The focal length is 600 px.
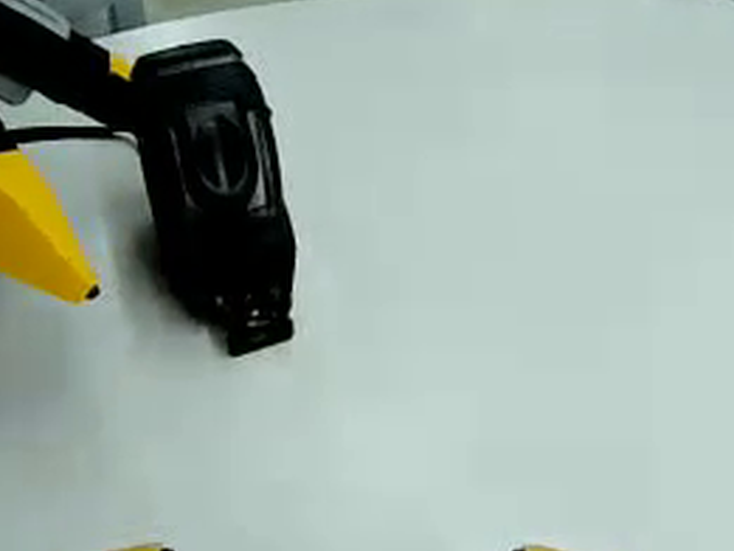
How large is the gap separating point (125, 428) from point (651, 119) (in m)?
0.35

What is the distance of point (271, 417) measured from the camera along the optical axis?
7.10 inches

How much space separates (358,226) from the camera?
0.25 m

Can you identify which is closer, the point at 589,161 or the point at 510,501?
the point at 510,501

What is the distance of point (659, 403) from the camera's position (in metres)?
0.19

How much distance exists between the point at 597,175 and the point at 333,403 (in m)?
0.19

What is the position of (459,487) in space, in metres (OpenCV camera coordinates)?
(0.027, 0.062, 0.164)

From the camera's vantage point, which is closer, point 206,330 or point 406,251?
point 206,330

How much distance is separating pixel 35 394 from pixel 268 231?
0.10 metres

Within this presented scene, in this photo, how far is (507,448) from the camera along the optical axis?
0.571ft

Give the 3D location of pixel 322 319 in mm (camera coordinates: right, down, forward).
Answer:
(-16, 16, 212)

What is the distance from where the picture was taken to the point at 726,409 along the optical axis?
0.18 meters

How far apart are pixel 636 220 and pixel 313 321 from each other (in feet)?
0.54

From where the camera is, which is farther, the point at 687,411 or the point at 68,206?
the point at 68,206

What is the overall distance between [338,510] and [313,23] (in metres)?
0.42

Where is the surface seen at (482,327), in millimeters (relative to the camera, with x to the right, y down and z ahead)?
(41, 19, 211)

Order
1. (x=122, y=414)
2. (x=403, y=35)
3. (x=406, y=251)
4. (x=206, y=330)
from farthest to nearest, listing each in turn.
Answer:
(x=403, y=35) > (x=406, y=251) > (x=206, y=330) > (x=122, y=414)

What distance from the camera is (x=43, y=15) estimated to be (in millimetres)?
205

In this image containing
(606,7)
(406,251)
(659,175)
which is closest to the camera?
(406,251)

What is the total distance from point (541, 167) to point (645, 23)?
385mm

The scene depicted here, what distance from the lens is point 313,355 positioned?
20.0 centimetres

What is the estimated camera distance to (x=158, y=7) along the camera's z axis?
2.95 m

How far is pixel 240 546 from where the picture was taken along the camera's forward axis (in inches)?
5.79
